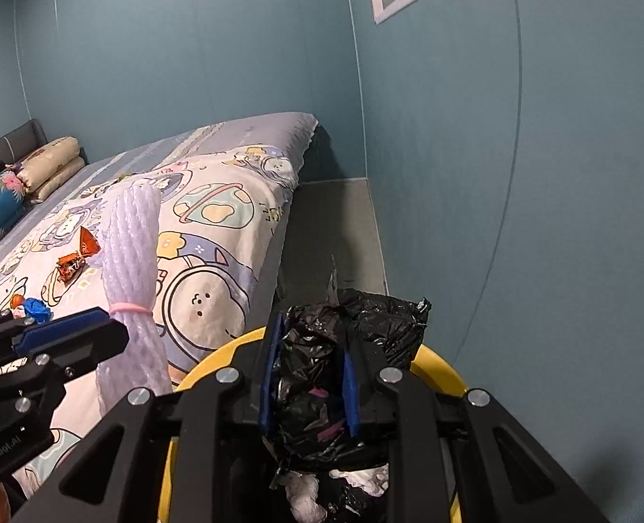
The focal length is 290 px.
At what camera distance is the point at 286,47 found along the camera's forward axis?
4.105ft

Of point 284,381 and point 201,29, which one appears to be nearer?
point 284,381

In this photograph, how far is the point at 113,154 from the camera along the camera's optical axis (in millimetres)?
1640

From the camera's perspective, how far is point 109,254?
5.14 inches

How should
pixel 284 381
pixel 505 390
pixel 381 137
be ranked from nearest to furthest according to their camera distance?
pixel 284 381 < pixel 505 390 < pixel 381 137

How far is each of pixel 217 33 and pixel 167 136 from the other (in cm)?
74.3

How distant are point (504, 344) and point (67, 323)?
30.2 centimetres

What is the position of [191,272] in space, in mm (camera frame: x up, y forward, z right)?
(-19, 413, -197)

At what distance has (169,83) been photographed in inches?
53.42

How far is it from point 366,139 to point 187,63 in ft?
3.788

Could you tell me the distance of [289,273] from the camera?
1.175 m

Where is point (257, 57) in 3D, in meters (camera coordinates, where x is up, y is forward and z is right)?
(1.106, 1.287, -0.346)

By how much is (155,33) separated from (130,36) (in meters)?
0.212

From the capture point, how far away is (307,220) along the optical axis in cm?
145.8

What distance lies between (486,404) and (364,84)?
143.4 centimetres

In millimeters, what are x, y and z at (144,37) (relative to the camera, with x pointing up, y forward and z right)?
(1340, 1135, -1067)

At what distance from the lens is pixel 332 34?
119.3 centimetres

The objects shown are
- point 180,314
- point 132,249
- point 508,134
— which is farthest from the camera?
point 180,314

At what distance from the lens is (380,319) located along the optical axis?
0.133 m

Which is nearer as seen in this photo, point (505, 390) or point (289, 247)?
point (505, 390)

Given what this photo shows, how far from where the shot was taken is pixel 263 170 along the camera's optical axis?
0.778 metres

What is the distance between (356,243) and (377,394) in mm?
1206

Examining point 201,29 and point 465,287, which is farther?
point 201,29
